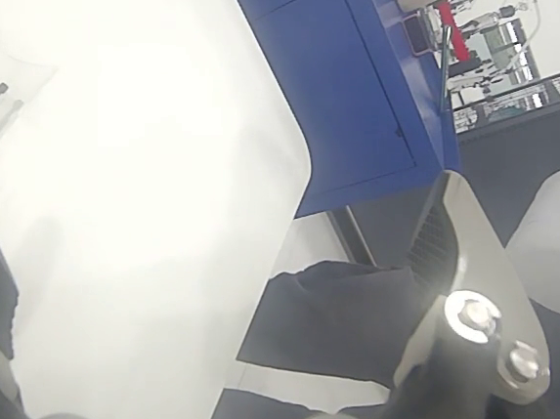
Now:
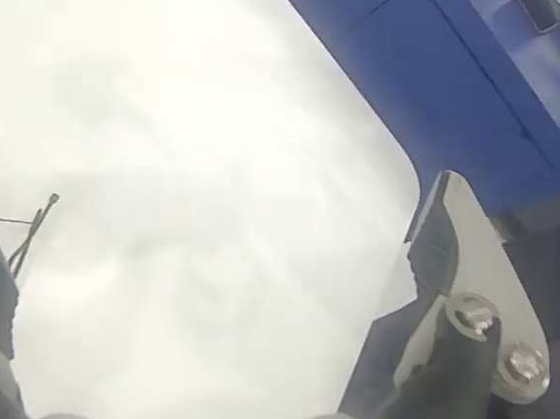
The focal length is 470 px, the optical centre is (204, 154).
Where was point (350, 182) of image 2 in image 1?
[261, 147]
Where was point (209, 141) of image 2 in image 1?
[150, 76]
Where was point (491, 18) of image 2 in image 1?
[387, 30]
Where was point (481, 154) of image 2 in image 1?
[361, 147]
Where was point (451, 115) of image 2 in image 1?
[342, 108]
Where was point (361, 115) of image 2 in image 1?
[272, 92]
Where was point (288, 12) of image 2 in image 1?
out of view
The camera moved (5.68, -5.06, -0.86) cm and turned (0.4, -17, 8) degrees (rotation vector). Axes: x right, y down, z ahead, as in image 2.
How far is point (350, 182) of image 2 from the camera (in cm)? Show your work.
Same point in image 1: (261, 147)
Lens distortion: small
Without the rotation = (261, 147) rotated by (-0.4, 17, -8) degrees = (410, 131)
Disparity in x = 410 - 350 = 60 px
Pixels from centre = 410 - 204 = 206 px
Depth = (focal length · move right - pixels from centre · move ahead) / disparity = (470 · 5.68 - 206 · (-0.86)) / 60 = (2669.6 - (-177.16)) / 60 = 2846.76 / 60 = 47.4 cm
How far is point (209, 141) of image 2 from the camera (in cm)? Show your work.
Same point in image 1: (150, 76)
Lens distortion: small
Without the rotation = (150, 76) rotated by (-0.4, 17, -8) degrees = (280, 77)
Disparity in x = 280 - 209 = 71 px
Pixels from centre = 280 - 204 = 76 px
Depth = (focal length · move right - pixels from centre · move ahead) / disparity = (470 · 5.68 - 76 · (-0.86)) / 71 = (2669.6 - (-65.36)) / 71 = 2734.96 / 71 = 38.5 cm
